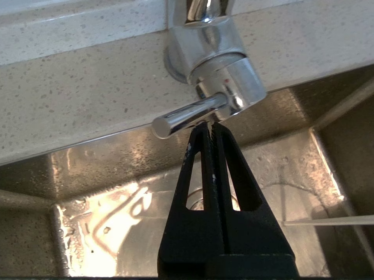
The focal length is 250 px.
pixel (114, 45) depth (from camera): 27 centimeters
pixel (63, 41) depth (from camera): 25 centimeters
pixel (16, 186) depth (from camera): 31 centimeters
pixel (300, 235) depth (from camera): 44 centimeters
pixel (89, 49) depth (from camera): 27 centimeters
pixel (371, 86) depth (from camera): 34 centimeters
